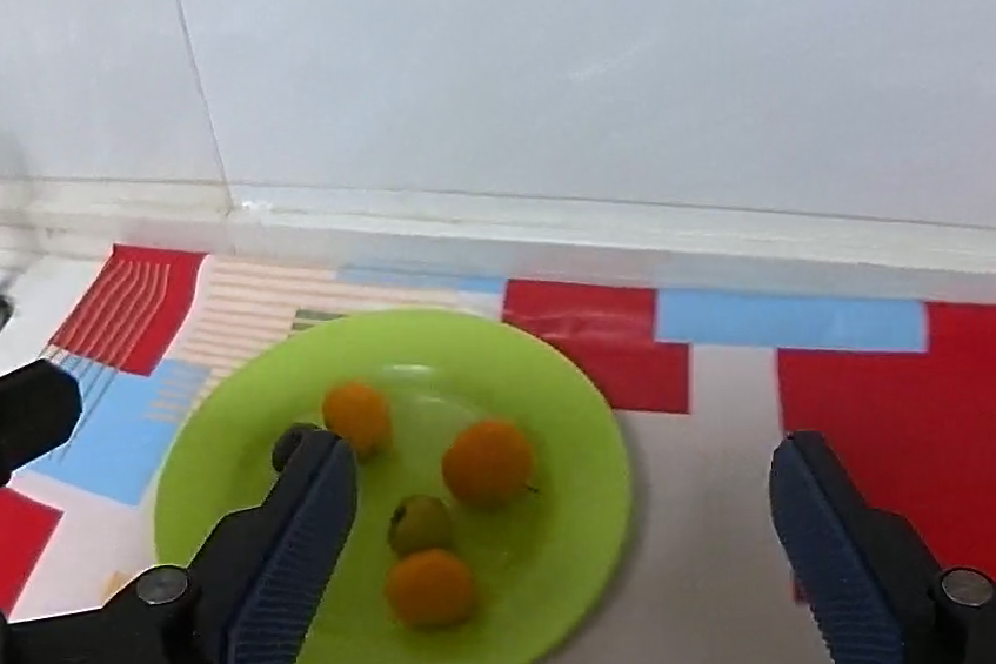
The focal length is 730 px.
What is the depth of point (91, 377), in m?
0.362
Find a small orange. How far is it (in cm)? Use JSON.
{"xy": [425, 588], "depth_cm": 24.7}
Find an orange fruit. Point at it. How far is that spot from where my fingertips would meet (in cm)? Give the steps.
Where the fingertips would meet: pixel (569, 442), depth ≈ 12.9 cm
Orange fruit: pixel (353, 408), depth ≈ 31.9 cm
Forward = object depth - fingertip depth = 31.9 - 12.9 = 19.0 cm
Right of the fingertips ≈ -9.8 cm
Down from the fingertips ≈ 4.0 cm
Distance = √(forward² + right² + down²) = √(19.0² + (-9.8)² + 4.0²) = 21.7 cm
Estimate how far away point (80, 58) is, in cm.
37.9
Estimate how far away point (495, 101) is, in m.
0.368
